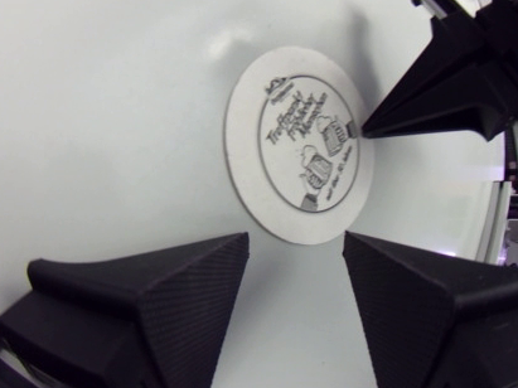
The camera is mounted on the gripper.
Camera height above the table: 4.1 in.
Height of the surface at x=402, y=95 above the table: 1.3 in.
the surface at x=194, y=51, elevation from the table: 0.0 in.
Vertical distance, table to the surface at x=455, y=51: 2.6 in.
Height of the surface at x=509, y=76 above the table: 3.6 in.
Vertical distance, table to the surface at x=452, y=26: 2.6 in.
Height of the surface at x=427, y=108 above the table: 1.8 in.
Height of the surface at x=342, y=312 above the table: 0.0 in.
